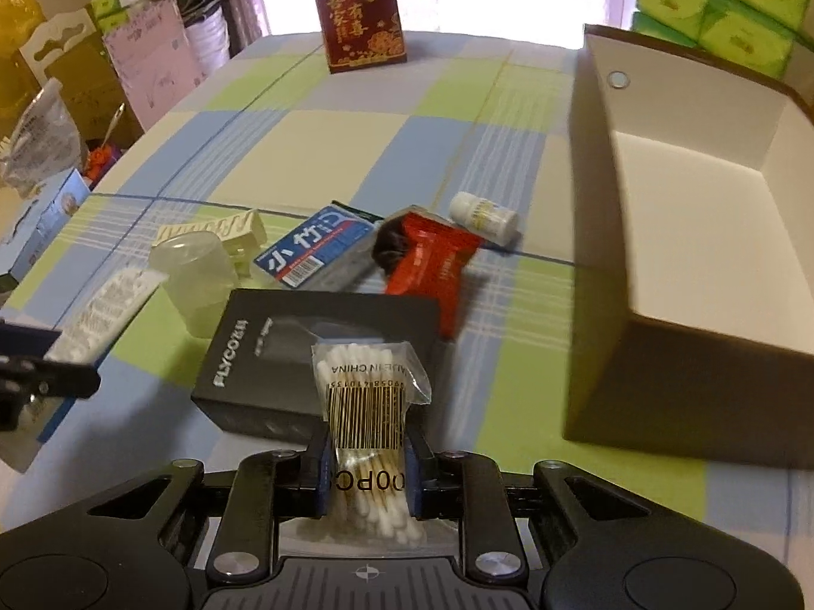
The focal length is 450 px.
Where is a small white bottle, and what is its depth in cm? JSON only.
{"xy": [483, 216], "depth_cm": 30.3}
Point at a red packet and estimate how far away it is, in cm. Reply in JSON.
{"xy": [430, 268], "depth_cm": 26.5}
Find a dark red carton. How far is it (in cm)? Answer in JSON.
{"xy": [359, 11], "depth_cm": 44.3}
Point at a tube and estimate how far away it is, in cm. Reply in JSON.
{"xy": [99, 315], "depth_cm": 23.1}
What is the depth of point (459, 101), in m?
0.44
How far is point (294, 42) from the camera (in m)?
0.63
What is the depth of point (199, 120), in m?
0.51
